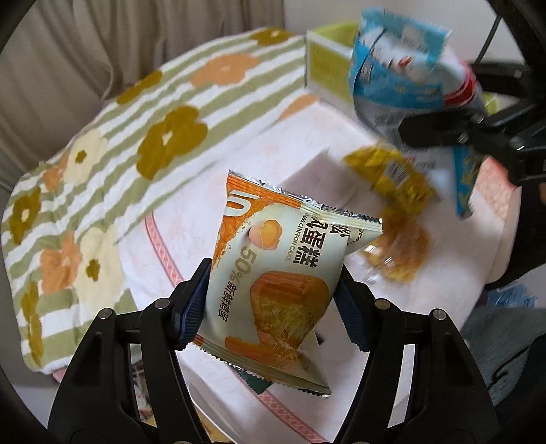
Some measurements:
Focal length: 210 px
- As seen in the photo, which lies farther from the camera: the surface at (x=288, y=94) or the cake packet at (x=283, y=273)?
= surface at (x=288, y=94)
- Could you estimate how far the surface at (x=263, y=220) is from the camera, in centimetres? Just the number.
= 10.2
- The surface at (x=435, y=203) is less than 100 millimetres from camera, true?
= nope
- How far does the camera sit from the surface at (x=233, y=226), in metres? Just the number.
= 0.103
